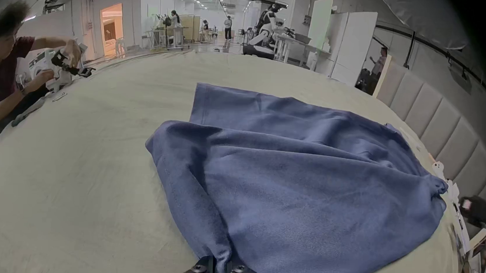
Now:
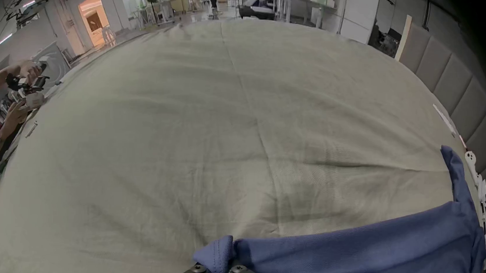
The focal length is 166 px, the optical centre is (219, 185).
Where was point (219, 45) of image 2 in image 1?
[228, 68]
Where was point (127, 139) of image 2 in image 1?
[171, 98]
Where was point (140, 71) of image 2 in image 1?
[172, 72]
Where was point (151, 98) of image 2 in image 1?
[185, 85]
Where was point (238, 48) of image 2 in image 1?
[241, 72]
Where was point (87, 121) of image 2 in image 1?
[133, 89]
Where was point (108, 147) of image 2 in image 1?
[156, 99]
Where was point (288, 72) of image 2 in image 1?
[271, 87]
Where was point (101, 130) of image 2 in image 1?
[148, 93]
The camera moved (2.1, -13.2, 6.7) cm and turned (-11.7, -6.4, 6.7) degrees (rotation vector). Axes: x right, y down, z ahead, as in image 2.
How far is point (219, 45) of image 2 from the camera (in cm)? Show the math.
Match in image 1: (228, 68)
Lens distortion: too large to triangulate
Depth ~ 24.9 cm
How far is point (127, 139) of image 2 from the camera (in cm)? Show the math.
Match in image 1: (171, 98)
Lens distortion: too large to triangulate
Depth ~ 14.6 cm
